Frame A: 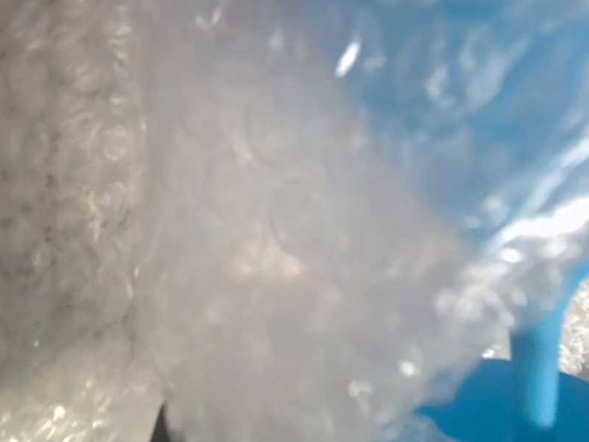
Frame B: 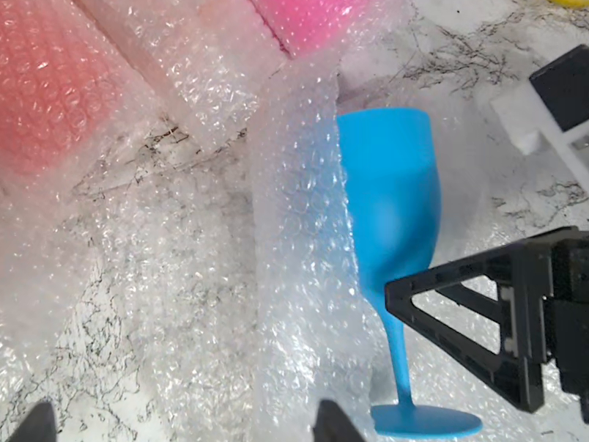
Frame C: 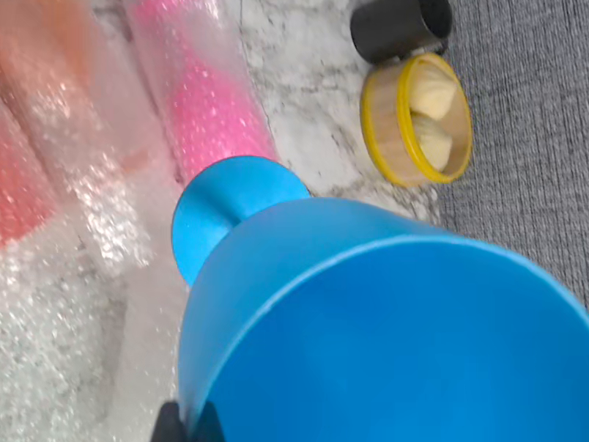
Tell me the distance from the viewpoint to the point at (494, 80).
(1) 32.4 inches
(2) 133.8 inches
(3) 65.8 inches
1
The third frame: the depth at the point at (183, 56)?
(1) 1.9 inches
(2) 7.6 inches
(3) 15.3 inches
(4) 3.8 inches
3
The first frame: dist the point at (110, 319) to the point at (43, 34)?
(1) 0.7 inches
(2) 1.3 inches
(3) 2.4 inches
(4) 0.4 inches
3
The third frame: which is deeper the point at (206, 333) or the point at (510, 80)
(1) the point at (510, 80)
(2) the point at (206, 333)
1
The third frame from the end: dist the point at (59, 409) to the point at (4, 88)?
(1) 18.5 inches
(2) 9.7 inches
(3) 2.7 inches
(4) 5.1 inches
3
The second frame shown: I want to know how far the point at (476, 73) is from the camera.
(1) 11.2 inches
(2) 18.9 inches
2
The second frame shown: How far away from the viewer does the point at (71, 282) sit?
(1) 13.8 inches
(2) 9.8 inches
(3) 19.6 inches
2
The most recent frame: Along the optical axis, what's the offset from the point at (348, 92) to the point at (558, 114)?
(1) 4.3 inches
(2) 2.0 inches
1
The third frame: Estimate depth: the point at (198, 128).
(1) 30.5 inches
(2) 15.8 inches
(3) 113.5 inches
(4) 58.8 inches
2
